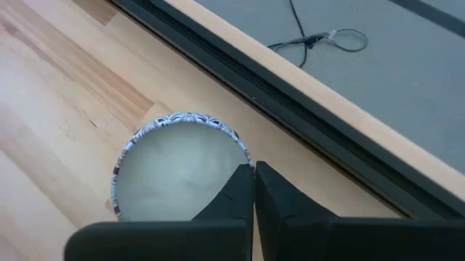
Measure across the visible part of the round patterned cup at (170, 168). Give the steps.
Real size ≈ 6.5 cm
Endpoints: (117, 216), (223, 123)
Size in the image = √((223 - 117)² + (216 - 123)²) = 141 px
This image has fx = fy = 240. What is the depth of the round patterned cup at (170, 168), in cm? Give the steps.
Depth = focal length × real size / size in the image = 240 × 6.5 / 141 = 11.1 cm
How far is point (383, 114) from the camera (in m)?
0.962
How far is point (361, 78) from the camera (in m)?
1.043
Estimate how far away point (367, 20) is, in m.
1.138
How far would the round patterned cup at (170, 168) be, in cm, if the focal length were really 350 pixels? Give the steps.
Depth = focal length × real size / size in the image = 350 × 6.5 / 141 = 16.1 cm
